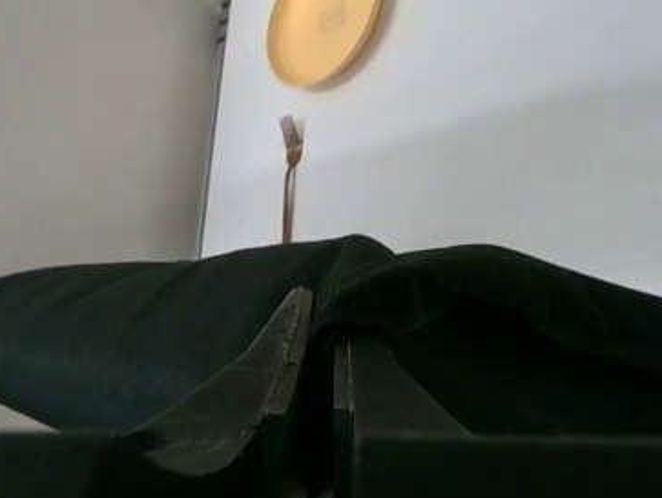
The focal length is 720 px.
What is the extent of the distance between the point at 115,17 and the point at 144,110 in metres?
0.139

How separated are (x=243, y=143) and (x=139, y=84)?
0.655 ft

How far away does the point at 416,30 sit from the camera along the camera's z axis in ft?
2.545

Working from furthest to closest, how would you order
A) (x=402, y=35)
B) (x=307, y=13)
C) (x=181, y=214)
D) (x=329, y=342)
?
(x=181, y=214) > (x=307, y=13) > (x=402, y=35) > (x=329, y=342)

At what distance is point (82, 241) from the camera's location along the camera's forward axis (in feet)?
3.152

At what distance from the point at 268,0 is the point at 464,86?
1.343 ft

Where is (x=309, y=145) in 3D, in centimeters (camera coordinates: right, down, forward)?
(-2.6, -12.8, 87.4)

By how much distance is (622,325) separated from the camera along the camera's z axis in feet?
0.592

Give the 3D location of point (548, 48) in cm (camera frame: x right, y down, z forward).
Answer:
(20.1, -18.6, 64.7)

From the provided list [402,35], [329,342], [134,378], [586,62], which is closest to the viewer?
[329,342]

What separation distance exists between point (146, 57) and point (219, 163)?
0.207 meters

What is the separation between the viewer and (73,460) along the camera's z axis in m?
0.034

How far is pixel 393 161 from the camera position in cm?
76.5

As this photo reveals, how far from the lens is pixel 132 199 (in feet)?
3.334

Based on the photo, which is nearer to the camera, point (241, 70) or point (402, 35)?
point (402, 35)

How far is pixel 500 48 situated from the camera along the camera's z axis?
687 mm

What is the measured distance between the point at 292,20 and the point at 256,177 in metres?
0.217

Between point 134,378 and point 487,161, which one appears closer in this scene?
point 134,378

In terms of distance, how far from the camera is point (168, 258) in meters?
1.045

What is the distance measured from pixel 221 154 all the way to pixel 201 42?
0.232 meters

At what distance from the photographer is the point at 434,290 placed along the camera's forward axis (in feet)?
0.459

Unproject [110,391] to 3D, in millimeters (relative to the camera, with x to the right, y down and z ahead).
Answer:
(-77, 49, 255)
